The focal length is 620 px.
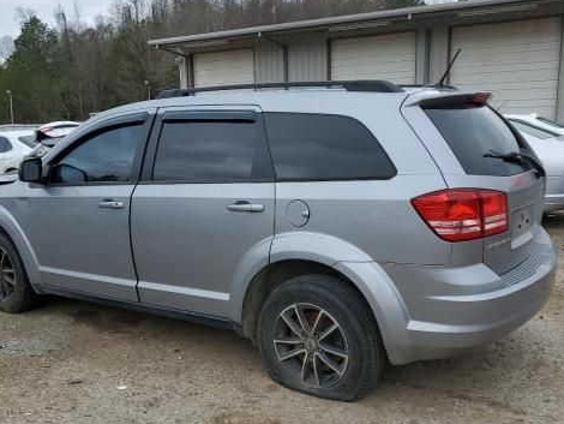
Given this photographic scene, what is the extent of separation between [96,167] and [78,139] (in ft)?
1.03

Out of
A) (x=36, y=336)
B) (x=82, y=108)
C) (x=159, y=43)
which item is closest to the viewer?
(x=36, y=336)

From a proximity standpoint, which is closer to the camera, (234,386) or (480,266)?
(480,266)

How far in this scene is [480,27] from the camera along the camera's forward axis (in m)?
17.9

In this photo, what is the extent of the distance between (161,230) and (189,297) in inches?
19.1

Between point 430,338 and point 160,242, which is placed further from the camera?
point 160,242

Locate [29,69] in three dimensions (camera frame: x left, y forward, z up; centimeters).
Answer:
(2985, 7258, 1687)

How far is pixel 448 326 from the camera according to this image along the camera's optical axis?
10.4 ft

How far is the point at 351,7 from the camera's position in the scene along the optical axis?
181ft

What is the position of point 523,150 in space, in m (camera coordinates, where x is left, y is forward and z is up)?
(-1.56, 4.07, 0.39)

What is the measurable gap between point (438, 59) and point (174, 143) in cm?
1596

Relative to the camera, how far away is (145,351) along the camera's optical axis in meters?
4.48

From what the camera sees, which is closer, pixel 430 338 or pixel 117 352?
pixel 430 338

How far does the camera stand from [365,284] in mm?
3292

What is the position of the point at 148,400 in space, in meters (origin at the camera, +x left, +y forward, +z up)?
(0.82, 3.70, -1.15)

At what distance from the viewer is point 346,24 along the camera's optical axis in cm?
1939

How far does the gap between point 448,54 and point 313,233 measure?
1639 centimetres

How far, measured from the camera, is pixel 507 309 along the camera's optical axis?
3.30 meters

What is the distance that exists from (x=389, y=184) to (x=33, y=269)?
3.19 meters

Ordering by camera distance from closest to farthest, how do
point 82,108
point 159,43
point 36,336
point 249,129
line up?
point 249,129 < point 36,336 < point 159,43 < point 82,108

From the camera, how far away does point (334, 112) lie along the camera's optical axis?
3.56 m

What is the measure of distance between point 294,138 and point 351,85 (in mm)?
481

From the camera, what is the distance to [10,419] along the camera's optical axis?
3.46 metres
